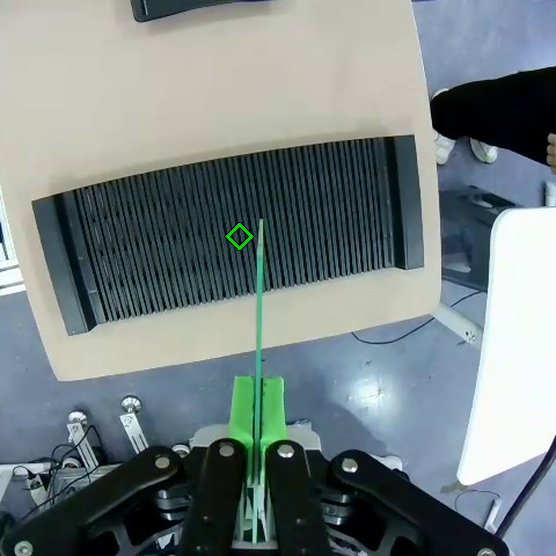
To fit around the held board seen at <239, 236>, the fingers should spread 177 mm.
